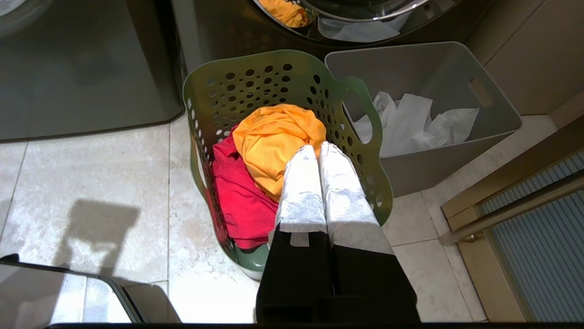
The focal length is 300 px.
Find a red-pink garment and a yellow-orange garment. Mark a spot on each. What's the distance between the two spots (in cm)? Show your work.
Red-pink garment: at (248, 208), depth ≈ 59.8 cm
Yellow-orange garment: at (283, 127), depth ≈ 57.6 cm
Difference in the image plane ≈ 17.7 cm
Depth difference = 59.8 - 57.6 = 2.2 cm
Distance = sqrt(difference in the image plane^2 + depth difference^2) = sqrt(17.7^2 + 2.2^2) = 17.8 cm
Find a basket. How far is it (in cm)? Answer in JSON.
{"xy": [232, 86], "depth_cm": 60.2}
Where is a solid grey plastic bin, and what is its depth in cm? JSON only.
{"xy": [435, 71], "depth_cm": 74.5}
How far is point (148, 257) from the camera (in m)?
0.643
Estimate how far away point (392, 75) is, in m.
0.727
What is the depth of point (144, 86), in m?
0.680
